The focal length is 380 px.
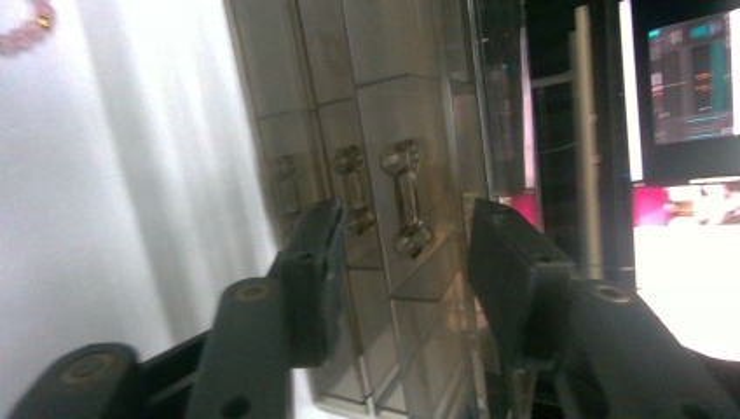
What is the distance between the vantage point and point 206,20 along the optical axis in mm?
158

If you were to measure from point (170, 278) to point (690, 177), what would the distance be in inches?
68.65

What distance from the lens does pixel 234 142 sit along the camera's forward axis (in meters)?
0.168

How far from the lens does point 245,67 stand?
16.9 cm

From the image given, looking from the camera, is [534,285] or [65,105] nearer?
[534,285]

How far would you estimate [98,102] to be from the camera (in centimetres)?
12.3

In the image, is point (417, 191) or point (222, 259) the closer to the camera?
point (417, 191)

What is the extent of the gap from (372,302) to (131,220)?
96 millimetres

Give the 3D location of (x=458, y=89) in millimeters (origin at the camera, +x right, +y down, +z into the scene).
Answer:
(26, -35, 111)

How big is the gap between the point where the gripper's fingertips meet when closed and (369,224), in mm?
34

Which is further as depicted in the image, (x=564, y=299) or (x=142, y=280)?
(x=142, y=280)

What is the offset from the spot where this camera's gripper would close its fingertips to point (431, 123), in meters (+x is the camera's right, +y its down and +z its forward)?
(0.010, -0.033, 0.004)

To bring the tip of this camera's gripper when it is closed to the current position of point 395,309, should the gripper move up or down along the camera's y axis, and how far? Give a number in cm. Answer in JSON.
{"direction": "down", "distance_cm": 3.5}

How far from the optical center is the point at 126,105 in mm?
130

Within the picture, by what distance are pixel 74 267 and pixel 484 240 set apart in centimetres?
12.1

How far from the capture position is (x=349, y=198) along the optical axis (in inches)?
5.89

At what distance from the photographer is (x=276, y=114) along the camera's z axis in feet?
0.549

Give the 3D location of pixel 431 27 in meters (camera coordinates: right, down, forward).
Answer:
(0.017, -0.050, 0.104)

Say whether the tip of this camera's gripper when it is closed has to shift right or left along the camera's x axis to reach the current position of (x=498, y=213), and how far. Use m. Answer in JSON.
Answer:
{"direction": "right", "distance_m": 0.023}

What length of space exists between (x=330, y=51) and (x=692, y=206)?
1743mm

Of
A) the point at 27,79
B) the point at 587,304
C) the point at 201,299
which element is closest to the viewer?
the point at 587,304

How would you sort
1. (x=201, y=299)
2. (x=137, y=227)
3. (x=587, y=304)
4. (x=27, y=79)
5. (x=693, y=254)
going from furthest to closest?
1. (x=693, y=254)
2. (x=201, y=299)
3. (x=137, y=227)
4. (x=27, y=79)
5. (x=587, y=304)

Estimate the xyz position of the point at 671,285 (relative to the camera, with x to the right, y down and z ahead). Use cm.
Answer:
(113.6, 28.8, 141.7)

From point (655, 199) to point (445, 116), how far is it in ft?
5.541

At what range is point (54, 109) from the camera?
0.371ft

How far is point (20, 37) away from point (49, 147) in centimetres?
3.1

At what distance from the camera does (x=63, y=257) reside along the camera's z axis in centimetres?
11.3
